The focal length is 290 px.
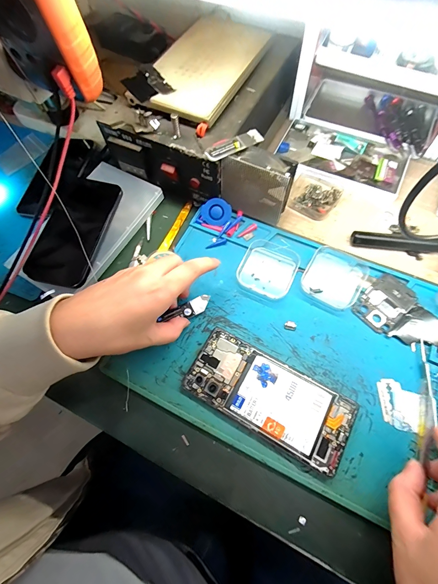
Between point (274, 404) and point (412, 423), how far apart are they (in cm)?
13.2

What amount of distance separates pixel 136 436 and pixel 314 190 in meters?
0.358

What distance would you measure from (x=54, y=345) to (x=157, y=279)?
3.78 inches

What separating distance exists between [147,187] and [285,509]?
38.6 centimetres

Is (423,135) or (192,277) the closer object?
(192,277)

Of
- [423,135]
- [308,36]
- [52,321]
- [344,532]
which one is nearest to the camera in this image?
[52,321]

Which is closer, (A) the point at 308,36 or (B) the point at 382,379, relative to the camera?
(B) the point at 382,379

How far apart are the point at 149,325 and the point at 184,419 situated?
0.342 feet

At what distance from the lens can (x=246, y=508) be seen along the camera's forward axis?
0.858 feet

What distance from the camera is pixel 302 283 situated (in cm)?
34.0

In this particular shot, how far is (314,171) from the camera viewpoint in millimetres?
401

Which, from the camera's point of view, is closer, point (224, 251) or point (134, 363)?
point (134, 363)

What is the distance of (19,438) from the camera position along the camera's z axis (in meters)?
0.922

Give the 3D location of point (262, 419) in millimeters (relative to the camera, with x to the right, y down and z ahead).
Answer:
(42, 123, 281)

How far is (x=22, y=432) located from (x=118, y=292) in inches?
38.51

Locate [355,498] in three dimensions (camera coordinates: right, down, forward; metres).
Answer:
(0.121, 0.182, 0.257)

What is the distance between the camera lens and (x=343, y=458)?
0.881 ft

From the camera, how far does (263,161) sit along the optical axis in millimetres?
309

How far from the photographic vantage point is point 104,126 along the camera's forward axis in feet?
1.144

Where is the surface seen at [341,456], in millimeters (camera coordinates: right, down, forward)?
(112, 151, 267)

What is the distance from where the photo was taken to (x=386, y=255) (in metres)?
0.360

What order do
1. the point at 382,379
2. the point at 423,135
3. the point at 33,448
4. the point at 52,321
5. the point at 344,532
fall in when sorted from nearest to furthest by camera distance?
the point at 52,321 → the point at 344,532 → the point at 382,379 → the point at 423,135 → the point at 33,448

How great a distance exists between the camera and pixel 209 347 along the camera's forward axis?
31.2cm
